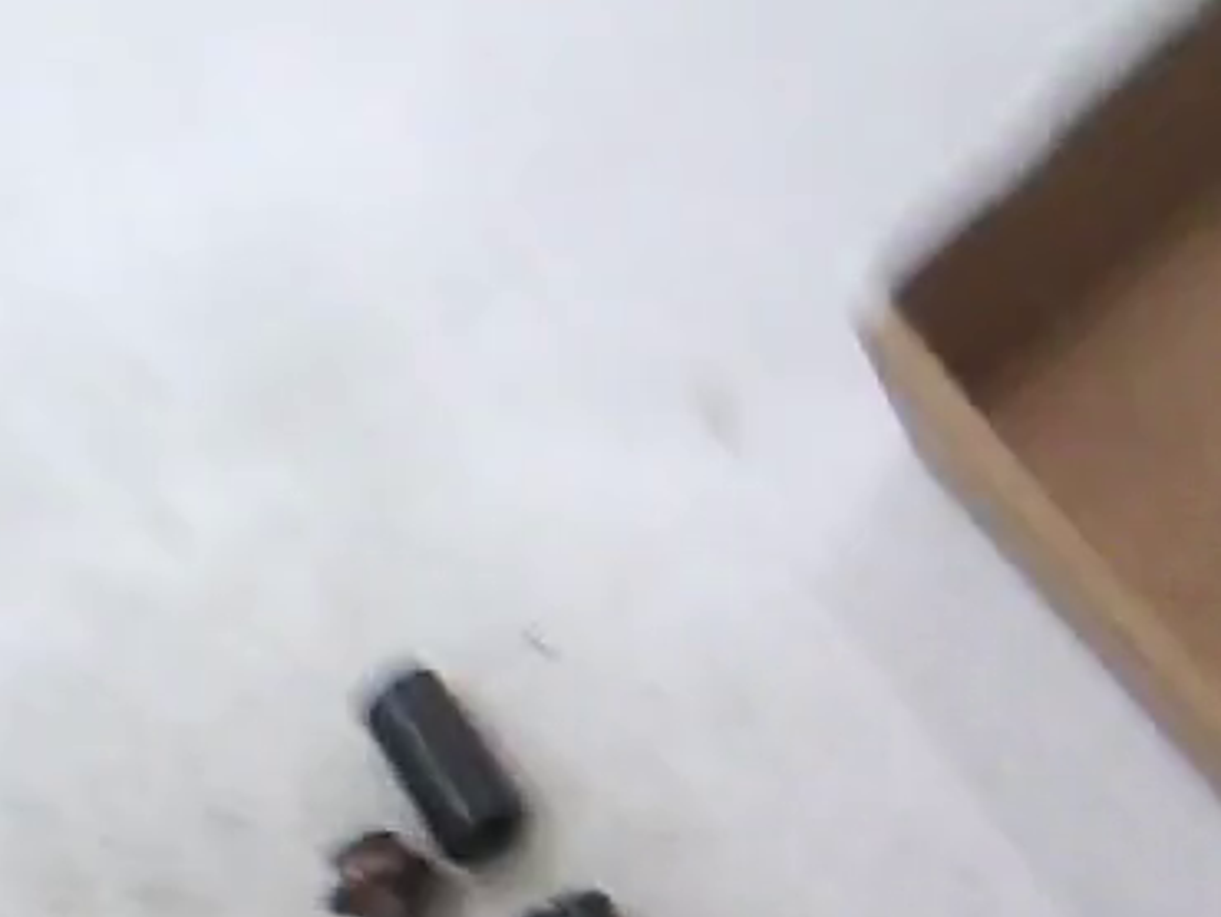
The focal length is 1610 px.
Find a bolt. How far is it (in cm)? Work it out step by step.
Pixel: (384, 875)
Opposite edges: (339, 883), (434, 891)
Size in the image = √((434 - 339)² + (891 - 883)²) = 95 px
Actual size ≈ 1.5 cm
Distance from the camera = focal length · actual size / size in the image = 1610 · 1.5 / 95 = 25.4 cm
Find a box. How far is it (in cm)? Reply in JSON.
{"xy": [1206, 364], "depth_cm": 23.2}
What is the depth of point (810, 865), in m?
0.241
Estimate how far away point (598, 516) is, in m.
0.259
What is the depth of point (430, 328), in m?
0.272
